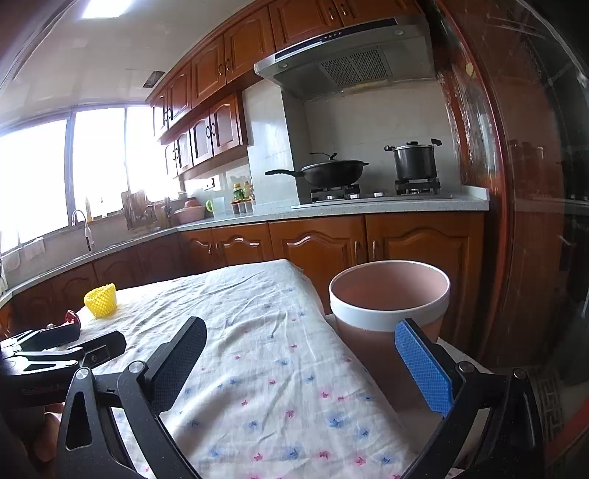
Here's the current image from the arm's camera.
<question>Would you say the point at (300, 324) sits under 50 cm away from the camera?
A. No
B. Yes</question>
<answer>B.</answer>
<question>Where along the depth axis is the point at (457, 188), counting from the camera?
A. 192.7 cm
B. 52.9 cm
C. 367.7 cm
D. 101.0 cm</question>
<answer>D.</answer>
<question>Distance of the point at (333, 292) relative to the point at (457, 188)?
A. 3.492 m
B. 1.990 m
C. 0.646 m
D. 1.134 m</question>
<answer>D.</answer>
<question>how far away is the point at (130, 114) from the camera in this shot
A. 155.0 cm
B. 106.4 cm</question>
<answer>A.</answer>
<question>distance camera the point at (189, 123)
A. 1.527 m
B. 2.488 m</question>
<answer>A.</answer>
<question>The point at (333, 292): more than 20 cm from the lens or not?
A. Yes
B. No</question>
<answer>A.</answer>
